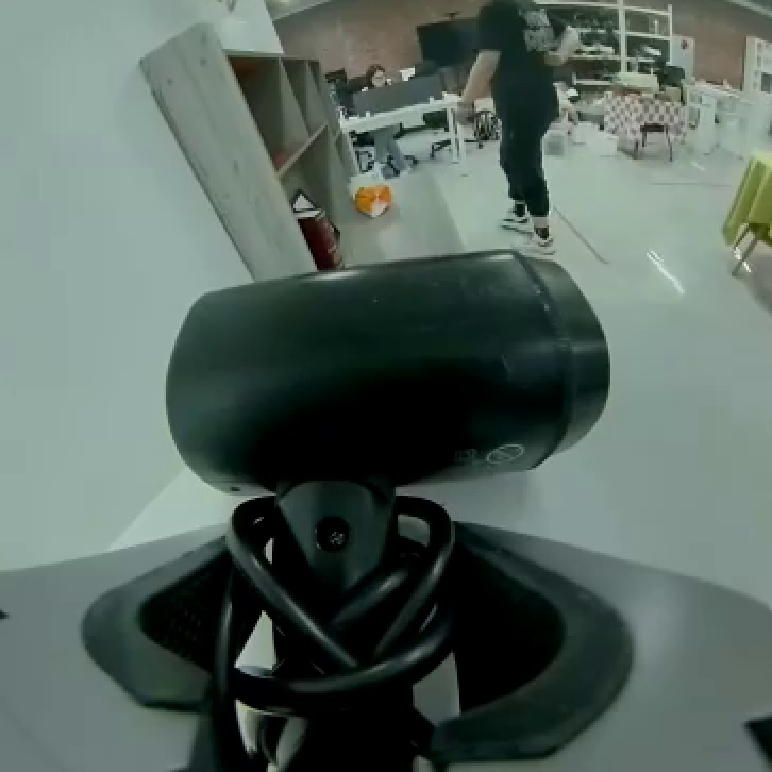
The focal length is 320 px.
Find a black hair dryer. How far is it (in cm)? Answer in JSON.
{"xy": [392, 368], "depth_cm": 7.4}
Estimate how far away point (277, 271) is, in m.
0.63
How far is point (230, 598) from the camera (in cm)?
8.2
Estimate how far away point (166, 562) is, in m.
0.07
